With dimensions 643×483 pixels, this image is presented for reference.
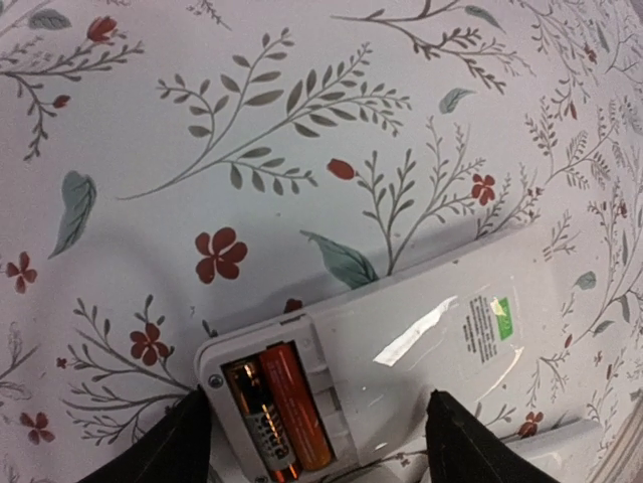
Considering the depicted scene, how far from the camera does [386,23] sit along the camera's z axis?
4.75 inches

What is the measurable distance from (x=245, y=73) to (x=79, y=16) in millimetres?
72

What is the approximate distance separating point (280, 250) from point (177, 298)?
0.035 m

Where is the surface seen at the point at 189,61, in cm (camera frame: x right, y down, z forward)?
(-4.3, -5.8, 9.9)

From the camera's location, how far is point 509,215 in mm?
132

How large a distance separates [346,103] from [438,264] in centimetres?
6.4

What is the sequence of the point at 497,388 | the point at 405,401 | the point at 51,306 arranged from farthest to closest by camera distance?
the point at 497,388 > the point at 405,401 > the point at 51,306

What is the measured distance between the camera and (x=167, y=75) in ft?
0.319

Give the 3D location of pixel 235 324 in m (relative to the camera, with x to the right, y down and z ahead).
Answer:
(-0.025, 0.027, 0.100)

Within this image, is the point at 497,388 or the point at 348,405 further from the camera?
the point at 497,388

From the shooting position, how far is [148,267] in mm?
94

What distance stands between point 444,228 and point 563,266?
0.081 m

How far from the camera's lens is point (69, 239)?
0.087 metres

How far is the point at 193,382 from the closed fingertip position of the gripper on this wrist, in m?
0.040

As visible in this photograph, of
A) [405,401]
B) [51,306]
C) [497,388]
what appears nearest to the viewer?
[51,306]

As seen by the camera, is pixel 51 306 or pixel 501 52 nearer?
pixel 51 306

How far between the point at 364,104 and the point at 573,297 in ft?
0.474

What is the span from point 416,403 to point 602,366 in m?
0.155

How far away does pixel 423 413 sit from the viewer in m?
0.108

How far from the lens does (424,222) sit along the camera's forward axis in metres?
0.119

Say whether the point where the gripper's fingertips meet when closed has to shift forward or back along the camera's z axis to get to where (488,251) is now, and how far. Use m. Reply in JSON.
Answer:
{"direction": "forward", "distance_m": 0.025}

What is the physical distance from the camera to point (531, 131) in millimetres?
140

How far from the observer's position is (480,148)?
129 mm

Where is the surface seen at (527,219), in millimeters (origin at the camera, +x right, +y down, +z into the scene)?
(95, -8, 135)

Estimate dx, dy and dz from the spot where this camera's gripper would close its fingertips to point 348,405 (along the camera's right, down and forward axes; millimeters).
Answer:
(9, 1, 6)

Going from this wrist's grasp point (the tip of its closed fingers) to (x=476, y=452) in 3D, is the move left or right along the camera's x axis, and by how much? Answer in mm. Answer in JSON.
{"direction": "right", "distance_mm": 34}
